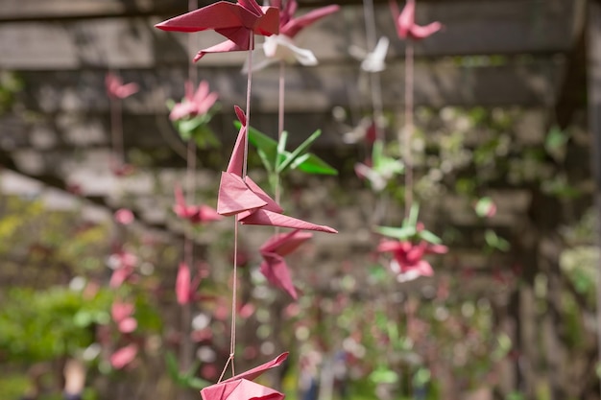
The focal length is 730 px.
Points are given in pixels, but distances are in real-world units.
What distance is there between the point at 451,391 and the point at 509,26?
7715 millimetres

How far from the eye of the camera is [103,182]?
4582 millimetres

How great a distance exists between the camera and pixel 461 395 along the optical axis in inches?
368

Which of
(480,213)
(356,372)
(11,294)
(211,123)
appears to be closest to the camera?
(480,213)

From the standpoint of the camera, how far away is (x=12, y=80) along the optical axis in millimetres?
3510

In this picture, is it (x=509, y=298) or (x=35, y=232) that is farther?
(x=35, y=232)

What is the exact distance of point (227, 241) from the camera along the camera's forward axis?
5.58 m

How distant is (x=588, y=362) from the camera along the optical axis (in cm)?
488

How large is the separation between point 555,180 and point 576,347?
2894mm

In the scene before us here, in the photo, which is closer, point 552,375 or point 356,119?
point 356,119

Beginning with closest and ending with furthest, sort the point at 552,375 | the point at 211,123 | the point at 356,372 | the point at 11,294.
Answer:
the point at 211,123, the point at 552,375, the point at 11,294, the point at 356,372

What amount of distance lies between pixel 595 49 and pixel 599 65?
0.15ft

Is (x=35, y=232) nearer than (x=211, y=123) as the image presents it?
No

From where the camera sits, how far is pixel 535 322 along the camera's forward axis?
18.8 ft

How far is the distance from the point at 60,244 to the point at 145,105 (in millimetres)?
4434

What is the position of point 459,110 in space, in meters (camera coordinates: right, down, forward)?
(0.80, -0.45, 3.67)

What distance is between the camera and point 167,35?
2609mm

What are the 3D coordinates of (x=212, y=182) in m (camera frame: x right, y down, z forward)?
(-0.61, -0.12, 5.08)

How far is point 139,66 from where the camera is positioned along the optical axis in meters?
2.70

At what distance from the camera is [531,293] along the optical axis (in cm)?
559

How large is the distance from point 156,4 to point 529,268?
4167 mm

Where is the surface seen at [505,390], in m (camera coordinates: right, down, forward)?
(1.76, 1.64, 6.28)

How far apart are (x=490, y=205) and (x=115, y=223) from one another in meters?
3.85
